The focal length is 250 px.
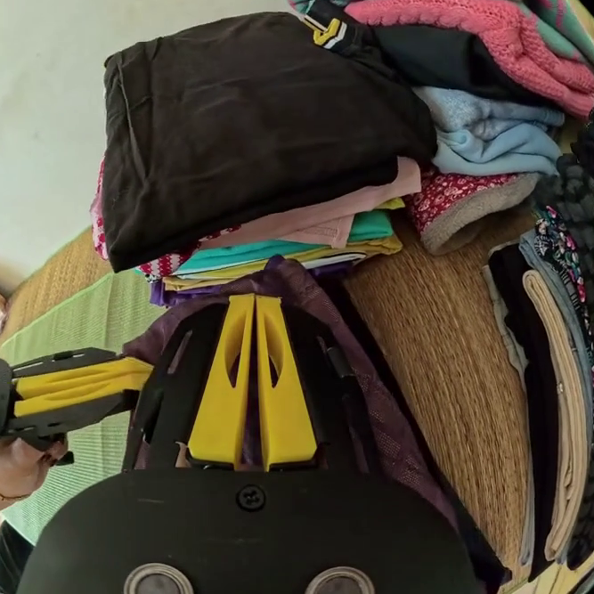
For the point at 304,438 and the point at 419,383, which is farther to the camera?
the point at 419,383

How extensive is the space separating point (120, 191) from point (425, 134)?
0.715 feet

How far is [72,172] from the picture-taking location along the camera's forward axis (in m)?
0.369

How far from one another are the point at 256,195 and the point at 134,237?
70 mm

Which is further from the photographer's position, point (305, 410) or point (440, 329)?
point (440, 329)

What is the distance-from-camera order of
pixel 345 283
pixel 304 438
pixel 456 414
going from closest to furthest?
pixel 304 438
pixel 456 414
pixel 345 283

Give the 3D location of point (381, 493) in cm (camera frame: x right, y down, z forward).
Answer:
(2.2, 4.5, 4.6)

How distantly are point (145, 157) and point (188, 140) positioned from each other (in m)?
0.029

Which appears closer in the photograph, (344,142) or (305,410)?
(305,410)

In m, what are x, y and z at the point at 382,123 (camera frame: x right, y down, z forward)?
(0.061, -0.114, 0.142)

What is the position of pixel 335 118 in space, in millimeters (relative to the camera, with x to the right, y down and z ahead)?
(28, -112, 137)

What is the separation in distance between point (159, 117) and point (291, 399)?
194mm

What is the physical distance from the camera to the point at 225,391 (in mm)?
71

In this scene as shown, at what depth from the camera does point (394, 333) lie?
0.768 ft

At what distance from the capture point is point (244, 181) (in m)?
0.126

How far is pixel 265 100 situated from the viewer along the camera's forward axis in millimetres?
136

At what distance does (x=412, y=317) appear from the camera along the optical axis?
0.236 m

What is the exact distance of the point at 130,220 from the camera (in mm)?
113

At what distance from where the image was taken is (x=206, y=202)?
4.82 inches

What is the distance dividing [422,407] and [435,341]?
0.062 meters

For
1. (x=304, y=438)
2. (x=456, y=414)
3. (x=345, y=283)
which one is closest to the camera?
(x=304, y=438)

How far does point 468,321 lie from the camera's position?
8.67 inches

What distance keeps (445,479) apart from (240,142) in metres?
0.299
